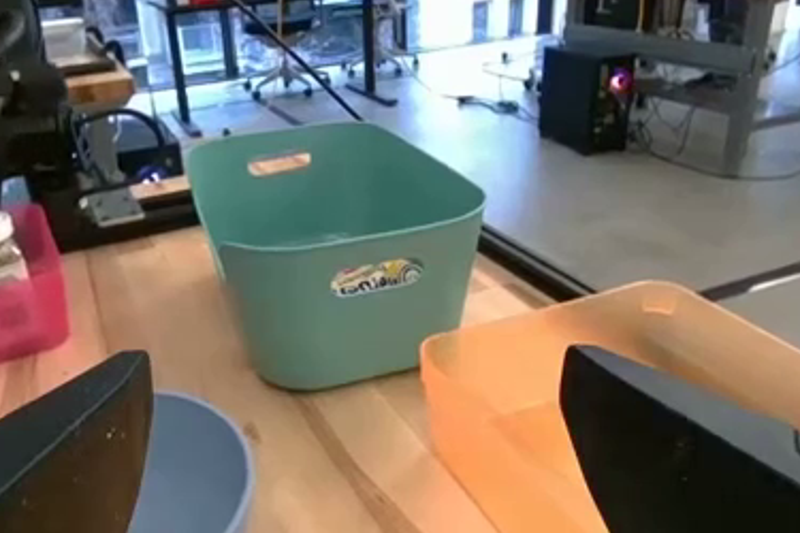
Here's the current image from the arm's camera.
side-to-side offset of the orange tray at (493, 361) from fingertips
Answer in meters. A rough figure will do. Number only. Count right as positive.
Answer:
+0.10
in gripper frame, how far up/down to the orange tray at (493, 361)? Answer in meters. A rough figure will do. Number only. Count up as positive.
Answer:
-0.14
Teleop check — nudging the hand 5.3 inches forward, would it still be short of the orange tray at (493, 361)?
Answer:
yes
